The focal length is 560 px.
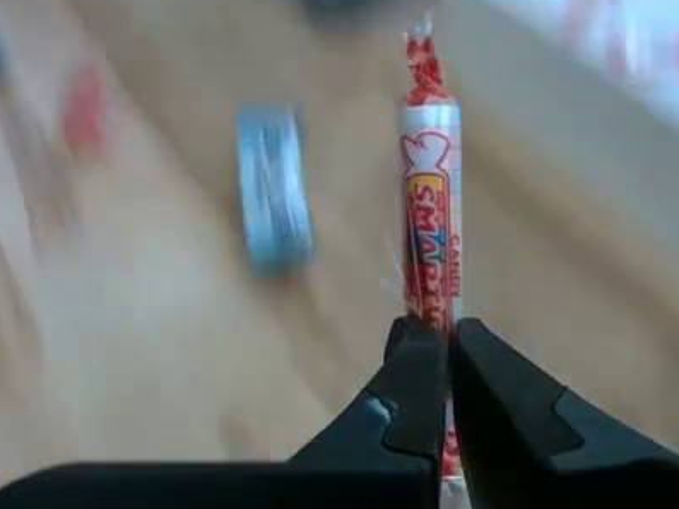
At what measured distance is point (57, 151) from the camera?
0.33 m

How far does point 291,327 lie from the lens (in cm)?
24.7

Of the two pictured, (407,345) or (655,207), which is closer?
(407,345)

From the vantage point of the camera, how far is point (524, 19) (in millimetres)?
302

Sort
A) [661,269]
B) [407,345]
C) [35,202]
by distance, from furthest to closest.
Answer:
[35,202] → [661,269] → [407,345]

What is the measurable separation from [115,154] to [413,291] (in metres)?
0.26

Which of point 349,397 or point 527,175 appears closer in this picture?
point 349,397

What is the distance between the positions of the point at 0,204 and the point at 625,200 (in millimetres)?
317

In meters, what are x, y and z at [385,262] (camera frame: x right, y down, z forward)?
(0.022, 0.004, 0.253)

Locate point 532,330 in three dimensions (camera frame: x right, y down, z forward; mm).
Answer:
(81, 32, 224)

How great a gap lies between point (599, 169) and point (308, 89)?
0.530 ft

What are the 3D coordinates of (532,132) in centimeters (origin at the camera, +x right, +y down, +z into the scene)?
(9.6, -6.1, 26.7)

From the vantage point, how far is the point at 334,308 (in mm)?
248

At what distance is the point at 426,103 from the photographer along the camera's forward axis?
0.10 metres

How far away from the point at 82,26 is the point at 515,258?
31.7cm

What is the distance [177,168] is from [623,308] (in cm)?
23.0

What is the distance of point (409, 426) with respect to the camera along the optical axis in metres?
0.06

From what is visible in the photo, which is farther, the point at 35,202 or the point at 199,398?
the point at 35,202

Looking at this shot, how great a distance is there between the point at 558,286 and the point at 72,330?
219 mm

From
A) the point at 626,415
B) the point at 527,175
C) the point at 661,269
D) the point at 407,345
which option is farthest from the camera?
the point at 527,175

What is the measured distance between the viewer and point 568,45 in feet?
0.94

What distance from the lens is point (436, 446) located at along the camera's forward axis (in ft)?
0.20

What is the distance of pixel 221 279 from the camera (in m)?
0.27
